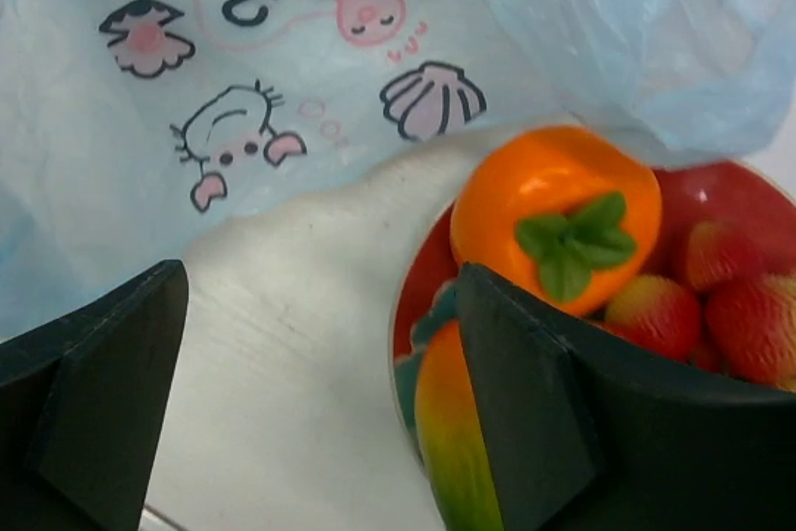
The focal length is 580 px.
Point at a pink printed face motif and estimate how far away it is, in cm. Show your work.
Location: (372, 6)
Edge pixels: (336, 19), (405, 4)
Apparent size = √((405 − 336)² + (19 − 4)²) = 71 px
Physical size ≈ 3.6 cm
Depth = focal length × physical size / apparent size = 580 × 3.6 / 71 = 29.4 cm
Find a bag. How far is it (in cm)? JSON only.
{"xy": [123, 46], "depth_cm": 30.0}
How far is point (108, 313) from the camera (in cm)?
10.6
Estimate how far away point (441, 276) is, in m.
0.28
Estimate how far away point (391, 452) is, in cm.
29.7
